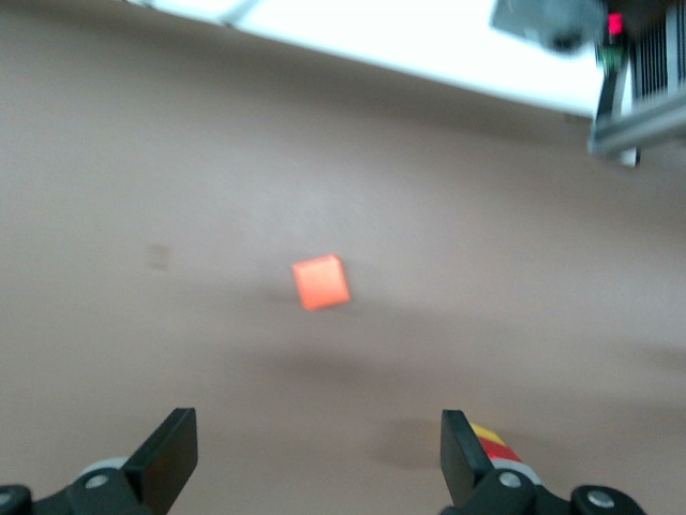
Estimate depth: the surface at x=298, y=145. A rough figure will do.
Its depth is about 20 in.
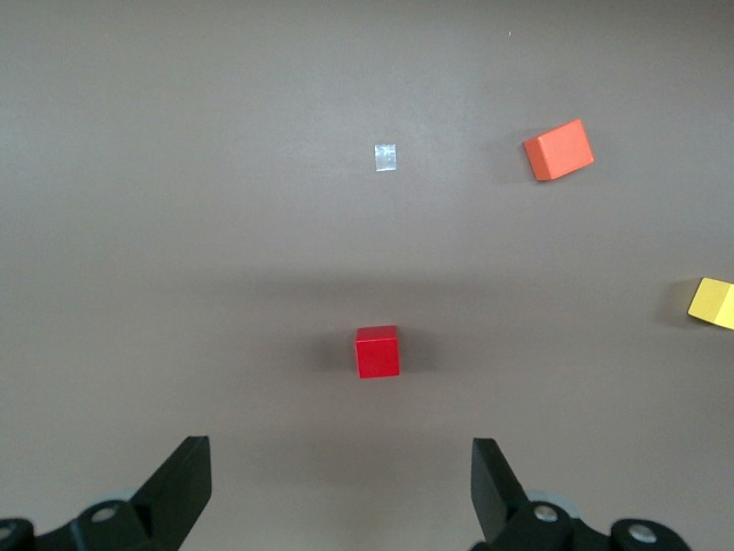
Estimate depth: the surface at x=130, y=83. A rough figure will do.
Its depth is about 20 in.
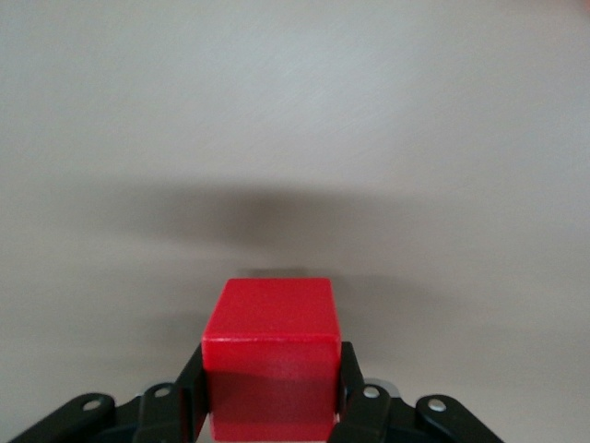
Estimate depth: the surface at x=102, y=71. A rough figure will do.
Its depth is about 7 in.
